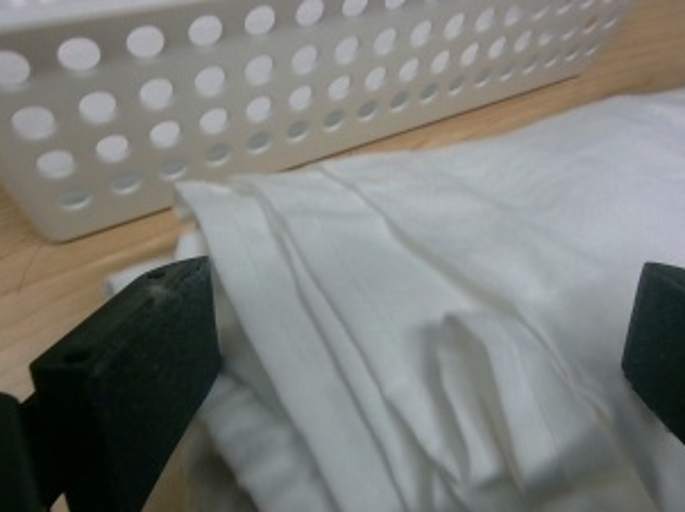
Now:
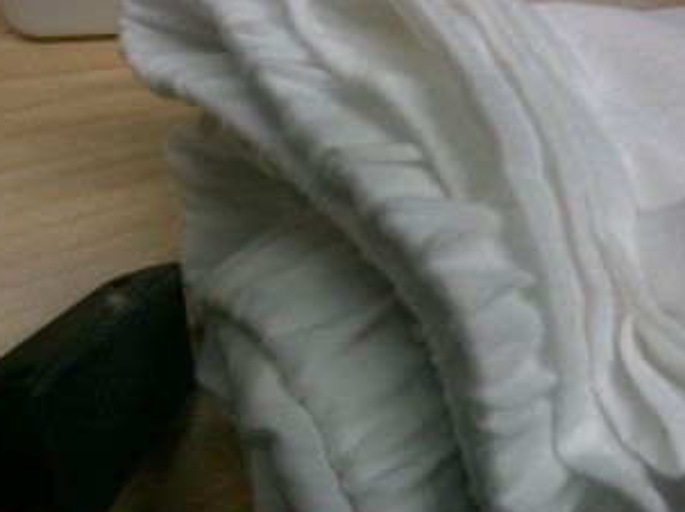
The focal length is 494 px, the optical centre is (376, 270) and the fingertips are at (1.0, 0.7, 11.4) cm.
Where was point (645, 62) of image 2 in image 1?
[524, 178]
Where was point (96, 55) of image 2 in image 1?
[107, 242]
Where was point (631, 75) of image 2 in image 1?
[514, 187]
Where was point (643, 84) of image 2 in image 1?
[523, 193]
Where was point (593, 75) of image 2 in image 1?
[482, 188]
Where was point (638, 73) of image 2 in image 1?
[520, 185]
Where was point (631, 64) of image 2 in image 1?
[514, 180]
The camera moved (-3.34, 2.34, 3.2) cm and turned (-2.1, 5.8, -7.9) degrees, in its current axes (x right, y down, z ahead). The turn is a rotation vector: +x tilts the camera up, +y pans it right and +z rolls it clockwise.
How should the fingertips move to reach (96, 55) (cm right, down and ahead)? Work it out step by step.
In image 1: (107, 242)
Lens distortion: small
Corrected for the turn = (107, 242) rotated by (2.1, -5.8, 7.9) degrees = (45, 179)
Shift in y = 179 - 55 = 124 px
Pixels from centre = 179 - 270 = -91 px
Depth = (focal length · move down - pixels from centre · move ahead) / shift = (494 · 2.34 - (-91) · 3.2) / 124 = (1155.96 - (-291.2)) / 124 = 1447.16 / 124 = 11.7 cm
Right of the camera = (x - centre x) · depth / focal length = (96 - 376) · 11.7 / 494 = -6.6 cm
Down from the camera = (y - centre y) · depth / focal length = (55 - 270) · 11.7 / 494 = -5.1 cm
From the fingertips = (right, down, depth) - fingertips = (-6.6, -5.1, 11.7) - (1.0, 0.7, 11.4) = (-7.6, -5.8, 0.3) cm
Between the fingers? no
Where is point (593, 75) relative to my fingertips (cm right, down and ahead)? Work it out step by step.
In image 1: (482, 188)
Lens distortion: small
Corrected for the turn = (482, 188) rotated by (2.1, -5.8, 7.9) degrees = (443, 183)
Shift in x = 443 - 593 = -150 px
Pixels from centre = 443 - 376 = 67 px
Depth = (focal length · move right - pixels from centre · move ahead) / shift = (494 · (-3.34) - 67 · 3.2) / (-150) = (-1649.96 - 214.4) / (-150) = -1864.36 / (-150) = 12.4 cm
Right of the camera = (x - centre x) · depth / focal length = (593 - 376) · 12.4 / 494 = 5.4 cm
Down from the camera = (y - centre y) · depth / focal length = (75 - 270) · 12.4 / 494 = -4.9 cm
From the fingertips = (right, down, depth) - fingertips = (5.4, -4.9, 12.4) - (1.0, 0.7, 11.4) = (4.4, -5.6, 1.0) cm
Between the fingers? no
